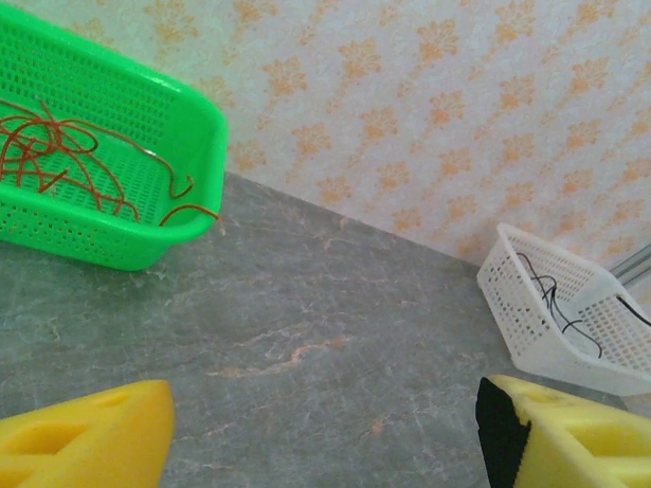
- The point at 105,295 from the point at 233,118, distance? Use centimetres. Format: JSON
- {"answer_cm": 28.4}
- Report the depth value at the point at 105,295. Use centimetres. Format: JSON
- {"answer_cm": 37.8}
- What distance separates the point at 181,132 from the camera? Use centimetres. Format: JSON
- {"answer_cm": 51.5}
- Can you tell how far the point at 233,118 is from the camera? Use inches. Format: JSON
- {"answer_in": 21.5}
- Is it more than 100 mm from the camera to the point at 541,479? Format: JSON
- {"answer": false}
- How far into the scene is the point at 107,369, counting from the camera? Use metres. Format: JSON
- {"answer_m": 0.336}
